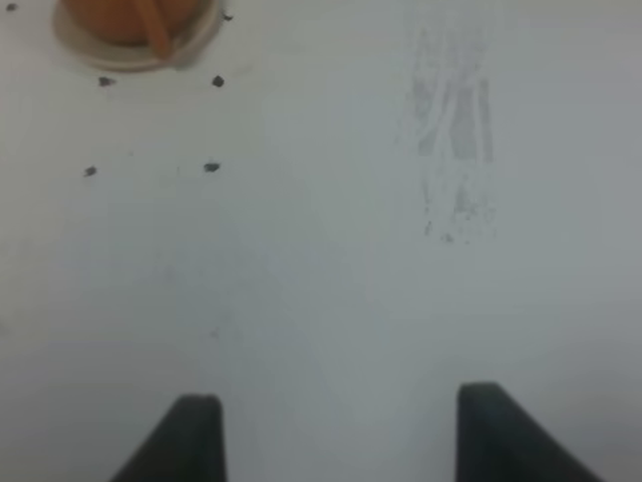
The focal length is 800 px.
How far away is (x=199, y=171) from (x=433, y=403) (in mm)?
186

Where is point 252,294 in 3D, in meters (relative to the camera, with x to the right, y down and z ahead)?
(-0.034, 0.027, 0.405)

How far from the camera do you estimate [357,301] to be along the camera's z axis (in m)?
0.400

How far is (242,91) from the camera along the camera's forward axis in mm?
489

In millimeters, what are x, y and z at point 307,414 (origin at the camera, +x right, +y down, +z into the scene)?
(-6, 79, 368)

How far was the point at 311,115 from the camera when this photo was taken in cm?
47.4

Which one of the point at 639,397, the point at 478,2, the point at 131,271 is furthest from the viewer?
the point at 478,2

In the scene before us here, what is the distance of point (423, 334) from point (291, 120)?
0.158m

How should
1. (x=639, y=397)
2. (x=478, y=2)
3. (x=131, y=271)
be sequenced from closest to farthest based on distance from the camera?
(x=639, y=397), (x=131, y=271), (x=478, y=2)

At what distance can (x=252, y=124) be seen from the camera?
0.472 meters

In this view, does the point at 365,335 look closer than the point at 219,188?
Yes

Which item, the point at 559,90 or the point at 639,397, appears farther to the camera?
the point at 559,90

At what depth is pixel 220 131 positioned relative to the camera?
471 millimetres

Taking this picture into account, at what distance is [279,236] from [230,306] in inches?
1.87

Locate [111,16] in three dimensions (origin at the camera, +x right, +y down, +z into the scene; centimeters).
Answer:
(-12.7, -13.6, 48.4)

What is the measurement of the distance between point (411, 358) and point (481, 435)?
27.9 centimetres

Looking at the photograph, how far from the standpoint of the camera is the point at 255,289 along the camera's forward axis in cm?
40.7

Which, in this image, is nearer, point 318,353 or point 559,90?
point 318,353

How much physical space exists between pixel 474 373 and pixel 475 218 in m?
0.089

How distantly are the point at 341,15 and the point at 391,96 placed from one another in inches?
3.19

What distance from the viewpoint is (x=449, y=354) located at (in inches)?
14.97

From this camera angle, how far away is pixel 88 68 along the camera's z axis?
0.508 m

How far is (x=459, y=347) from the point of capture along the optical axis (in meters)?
0.382
